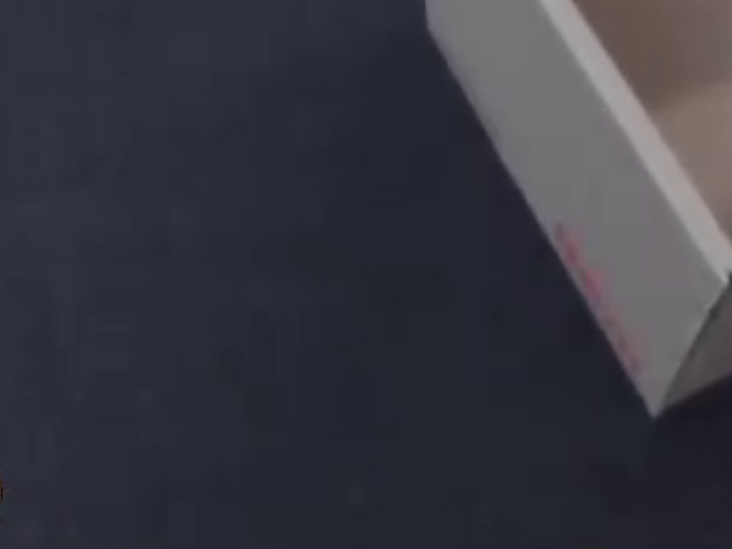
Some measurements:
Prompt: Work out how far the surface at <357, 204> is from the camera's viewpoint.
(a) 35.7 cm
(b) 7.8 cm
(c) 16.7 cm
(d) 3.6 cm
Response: a

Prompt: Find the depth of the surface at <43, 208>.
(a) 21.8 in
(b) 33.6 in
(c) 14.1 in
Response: c

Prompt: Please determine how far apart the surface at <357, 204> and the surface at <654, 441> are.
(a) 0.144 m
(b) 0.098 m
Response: b

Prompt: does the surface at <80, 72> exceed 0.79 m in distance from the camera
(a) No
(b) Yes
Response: a

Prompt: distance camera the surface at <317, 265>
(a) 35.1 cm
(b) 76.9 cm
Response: a

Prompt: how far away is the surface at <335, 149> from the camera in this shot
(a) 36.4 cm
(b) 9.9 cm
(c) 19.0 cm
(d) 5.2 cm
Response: a

